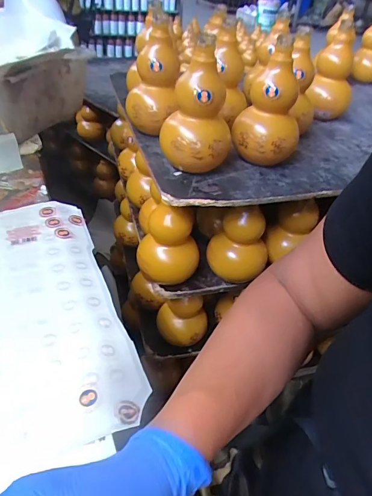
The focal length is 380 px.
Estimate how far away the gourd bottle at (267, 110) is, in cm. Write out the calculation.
Endpoints: (279, 35), (282, 162)
Real size ≈ 18.9 cm
Apparent size = √((282 - 279)² + (162 - 35)²) = 127 px
Distance from the camera = focal length × real size / apparent size = 380 × 18.9 / 127 = 56.6 cm
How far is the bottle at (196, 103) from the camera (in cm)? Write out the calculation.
Endpoints: (200, 34), (214, 169)
Real size ≈ 19.1 cm
Apparent size = √((214 - 200)² + (169 - 34)²) = 136 px
Distance from the camera = focal length × real size / apparent size = 380 × 19.1 / 136 = 53.4 cm
